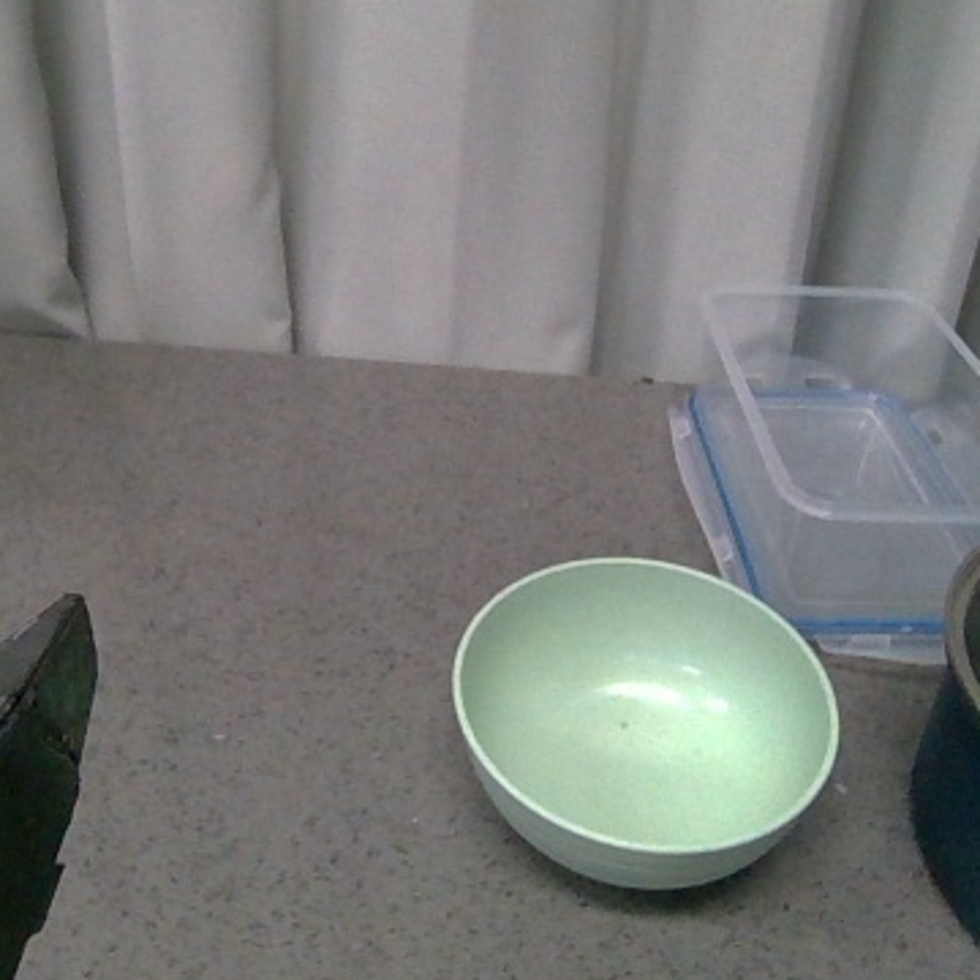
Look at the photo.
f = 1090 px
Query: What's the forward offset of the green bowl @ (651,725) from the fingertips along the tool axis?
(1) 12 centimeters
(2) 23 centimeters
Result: (2) 23 centimeters
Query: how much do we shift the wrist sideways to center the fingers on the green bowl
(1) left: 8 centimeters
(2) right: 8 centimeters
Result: (2) right: 8 centimeters
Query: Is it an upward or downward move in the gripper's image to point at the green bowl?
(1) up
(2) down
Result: (2) down
